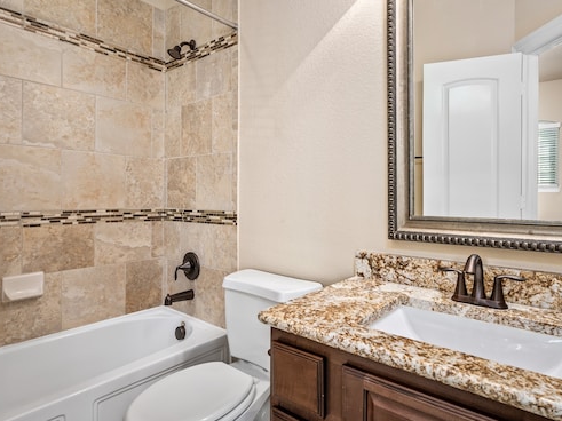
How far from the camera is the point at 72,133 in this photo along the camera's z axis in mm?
1937

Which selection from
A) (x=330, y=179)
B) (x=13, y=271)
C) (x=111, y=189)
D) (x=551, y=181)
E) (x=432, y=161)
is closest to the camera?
(x=551, y=181)

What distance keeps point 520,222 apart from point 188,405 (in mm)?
1232

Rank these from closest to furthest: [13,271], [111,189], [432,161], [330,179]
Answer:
[432,161] < [330,179] < [13,271] < [111,189]

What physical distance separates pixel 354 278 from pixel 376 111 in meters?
0.64

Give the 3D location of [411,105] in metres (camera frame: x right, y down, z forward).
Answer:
(0.47, -0.38, 1.18)

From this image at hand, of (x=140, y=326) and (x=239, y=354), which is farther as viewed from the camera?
(x=140, y=326)

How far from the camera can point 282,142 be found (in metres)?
1.62

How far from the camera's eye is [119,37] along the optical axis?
2.10 m

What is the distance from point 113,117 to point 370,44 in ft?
5.08

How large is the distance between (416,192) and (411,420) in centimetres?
73

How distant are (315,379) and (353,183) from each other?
0.76m

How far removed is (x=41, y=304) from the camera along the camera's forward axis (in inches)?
73.5

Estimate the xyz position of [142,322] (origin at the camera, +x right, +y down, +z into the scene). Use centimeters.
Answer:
(-80, 65, 213)

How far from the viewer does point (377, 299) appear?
103 cm

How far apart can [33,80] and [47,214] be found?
661 millimetres

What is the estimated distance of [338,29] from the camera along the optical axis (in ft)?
4.49

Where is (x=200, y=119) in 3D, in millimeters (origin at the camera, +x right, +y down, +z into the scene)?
(-459, -533, 2047)

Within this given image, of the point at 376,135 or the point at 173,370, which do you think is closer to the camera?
the point at 376,135

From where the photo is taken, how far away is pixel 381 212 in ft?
4.17

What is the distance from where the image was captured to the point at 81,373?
189 cm

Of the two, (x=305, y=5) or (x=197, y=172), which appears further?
(x=197, y=172)

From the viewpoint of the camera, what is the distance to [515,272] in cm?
95
